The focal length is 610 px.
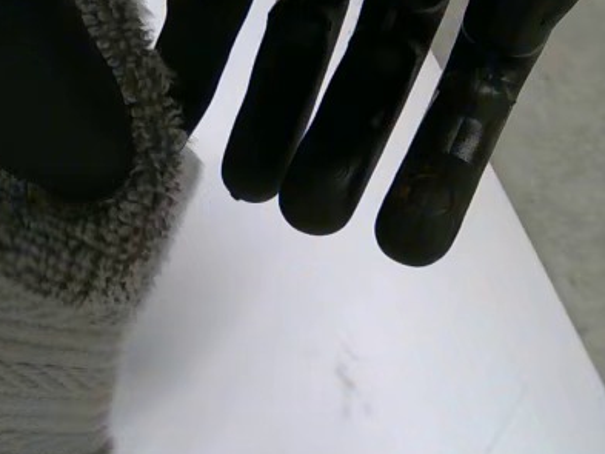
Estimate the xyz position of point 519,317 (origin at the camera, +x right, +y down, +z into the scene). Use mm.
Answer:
(197, 84, 580)

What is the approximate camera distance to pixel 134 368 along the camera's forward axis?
261 millimetres

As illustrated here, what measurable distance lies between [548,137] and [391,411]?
384 millimetres

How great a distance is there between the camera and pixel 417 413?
1.318ft

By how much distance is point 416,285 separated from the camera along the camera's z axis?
462 millimetres

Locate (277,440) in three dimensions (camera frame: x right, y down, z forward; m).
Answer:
(-0.013, 0.109, 0.306)

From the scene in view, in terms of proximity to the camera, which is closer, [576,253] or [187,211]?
[187,211]

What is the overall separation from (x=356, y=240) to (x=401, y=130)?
0.524 ft

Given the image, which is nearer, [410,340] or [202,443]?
[202,443]

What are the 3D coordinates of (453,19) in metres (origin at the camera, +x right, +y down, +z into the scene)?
(0.155, -0.216, 0.659)

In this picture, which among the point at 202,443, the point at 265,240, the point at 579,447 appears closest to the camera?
the point at 202,443

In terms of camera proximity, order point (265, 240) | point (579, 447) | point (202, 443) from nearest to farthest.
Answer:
point (202, 443) → point (265, 240) → point (579, 447)

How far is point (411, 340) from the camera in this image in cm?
42.9

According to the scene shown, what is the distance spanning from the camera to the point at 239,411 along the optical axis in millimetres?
295

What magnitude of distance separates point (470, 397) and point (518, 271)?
0.669ft

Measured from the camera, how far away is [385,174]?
49.2 centimetres

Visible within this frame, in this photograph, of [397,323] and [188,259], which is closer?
[188,259]

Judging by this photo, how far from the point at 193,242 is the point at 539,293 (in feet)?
1.467

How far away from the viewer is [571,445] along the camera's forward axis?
0.562m

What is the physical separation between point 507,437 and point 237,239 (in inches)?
11.12

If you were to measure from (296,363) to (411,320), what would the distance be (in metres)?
0.132

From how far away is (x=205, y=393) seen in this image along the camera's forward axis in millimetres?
284

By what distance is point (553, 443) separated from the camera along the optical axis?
21.00 inches
